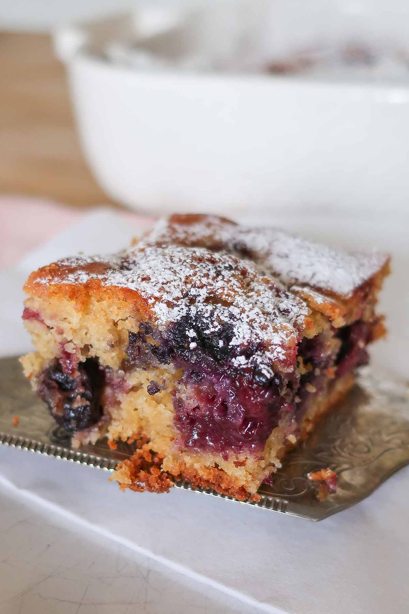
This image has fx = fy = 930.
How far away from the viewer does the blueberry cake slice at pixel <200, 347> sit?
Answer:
Somewhere near 0.210 m.
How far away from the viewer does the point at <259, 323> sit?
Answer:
Somewhere near 0.209 m.
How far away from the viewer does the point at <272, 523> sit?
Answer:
Somewhere near 0.212 m.
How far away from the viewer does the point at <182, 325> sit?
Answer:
Somewhere near 0.211 m.
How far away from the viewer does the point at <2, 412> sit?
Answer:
Somewhere near 0.234 m.
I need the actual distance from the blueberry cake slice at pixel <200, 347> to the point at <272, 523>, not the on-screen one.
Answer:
Just about 0.043 m.
